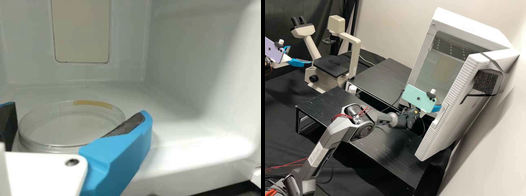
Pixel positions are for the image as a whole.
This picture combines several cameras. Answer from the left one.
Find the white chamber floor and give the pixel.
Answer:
[179,118]

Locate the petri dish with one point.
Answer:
(61,122)

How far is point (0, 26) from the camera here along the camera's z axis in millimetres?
229
